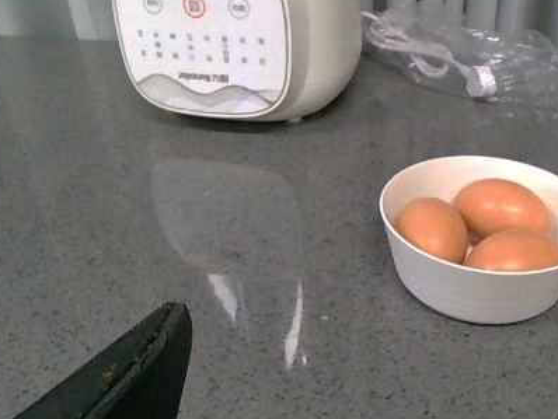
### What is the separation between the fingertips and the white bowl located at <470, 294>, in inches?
The fingertips are 7.1 inches from the white bowl located at <470, 294>.

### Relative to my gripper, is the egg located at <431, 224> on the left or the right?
Right!

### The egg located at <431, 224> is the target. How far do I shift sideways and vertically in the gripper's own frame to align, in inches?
In the tool frame, pointing the fingers straight at the egg located at <431, 224> calls for a shift of 1.1 inches right and 3.7 inches down.

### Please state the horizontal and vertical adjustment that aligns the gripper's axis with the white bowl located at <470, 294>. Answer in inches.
In the gripper frame, pointing the fingers straight at the white bowl located at <470, 294> calls for a shift of 1.8 inches right and 4.3 inches down.

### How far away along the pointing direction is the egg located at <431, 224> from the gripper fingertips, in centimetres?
The egg located at <431, 224> is 17.4 centimetres ahead.

